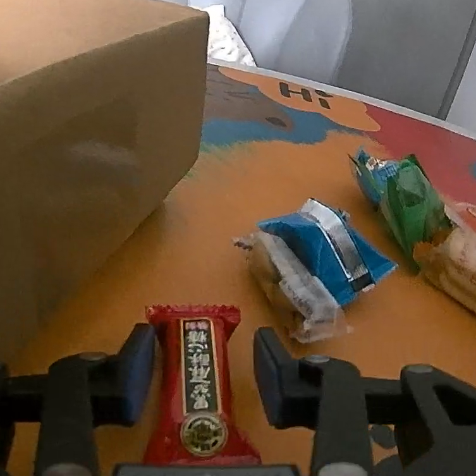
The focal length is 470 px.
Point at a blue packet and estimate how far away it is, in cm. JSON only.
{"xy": [317, 232], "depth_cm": 20.2}
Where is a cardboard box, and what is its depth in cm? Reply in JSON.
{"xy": [28, 115], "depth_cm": 10.4}
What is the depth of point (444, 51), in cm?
169.9
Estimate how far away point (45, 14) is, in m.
0.226
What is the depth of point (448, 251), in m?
0.227
